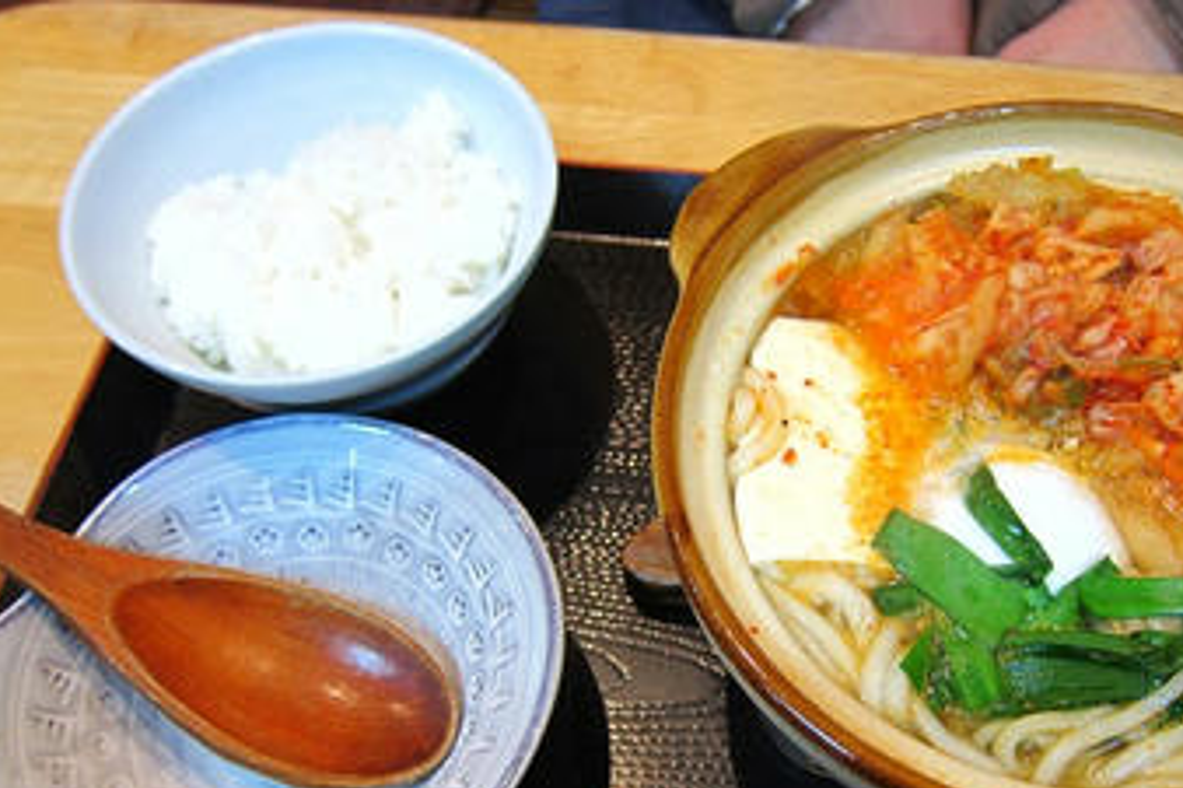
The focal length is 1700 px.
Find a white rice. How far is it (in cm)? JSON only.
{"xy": [334, 246], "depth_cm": 41.8}
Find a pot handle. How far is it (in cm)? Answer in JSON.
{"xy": [743, 187], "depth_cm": 37.4}
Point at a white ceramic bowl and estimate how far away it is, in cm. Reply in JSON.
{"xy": [264, 134], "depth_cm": 45.0}
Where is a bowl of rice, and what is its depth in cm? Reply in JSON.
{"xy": [313, 215], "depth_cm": 42.1}
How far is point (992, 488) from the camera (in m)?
0.354
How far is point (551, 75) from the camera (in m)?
0.497
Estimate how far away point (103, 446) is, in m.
0.421
